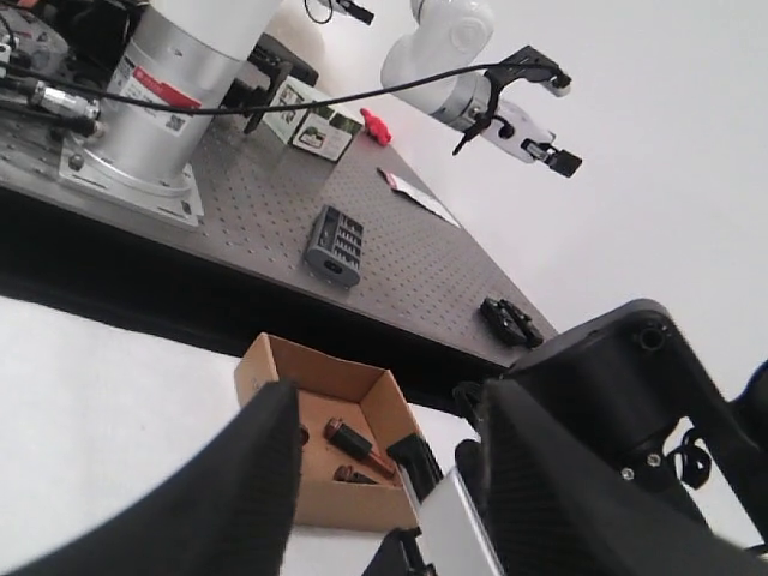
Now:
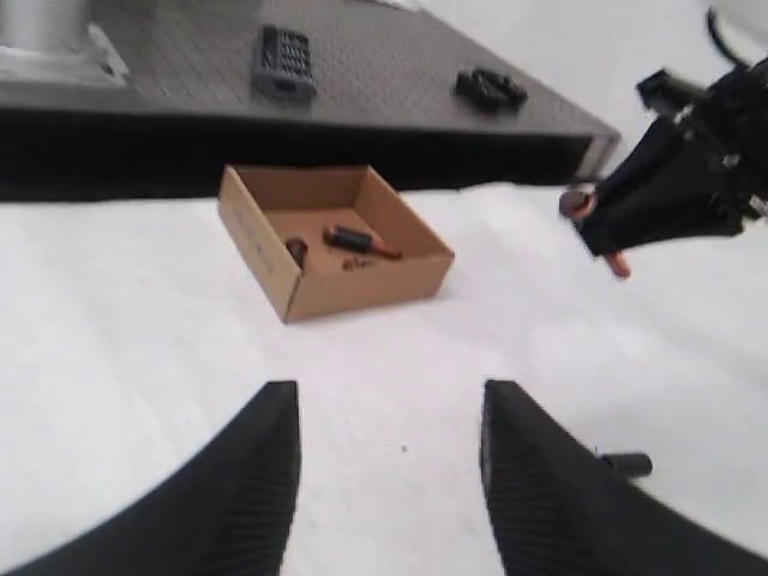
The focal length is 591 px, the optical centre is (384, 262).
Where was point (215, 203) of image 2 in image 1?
[235, 364]
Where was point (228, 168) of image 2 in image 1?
[263, 335]
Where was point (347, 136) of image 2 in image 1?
[374, 330]
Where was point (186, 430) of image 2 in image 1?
out of view
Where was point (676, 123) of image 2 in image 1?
moved
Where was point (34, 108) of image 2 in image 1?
[109, 225]
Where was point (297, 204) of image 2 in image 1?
[309, 385]
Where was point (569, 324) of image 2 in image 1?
out of view
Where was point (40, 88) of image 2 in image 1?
[121, 208]
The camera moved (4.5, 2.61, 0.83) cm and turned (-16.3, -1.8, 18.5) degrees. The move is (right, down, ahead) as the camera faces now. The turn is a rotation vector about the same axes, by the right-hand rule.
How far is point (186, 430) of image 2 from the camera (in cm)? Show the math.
In image 1: out of view, so can't triangulate
Estimated depth: about 34.1 cm
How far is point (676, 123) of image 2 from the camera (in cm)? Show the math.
In image 1: it moved, so can't triangulate
Estimated depth: about 28.1 cm
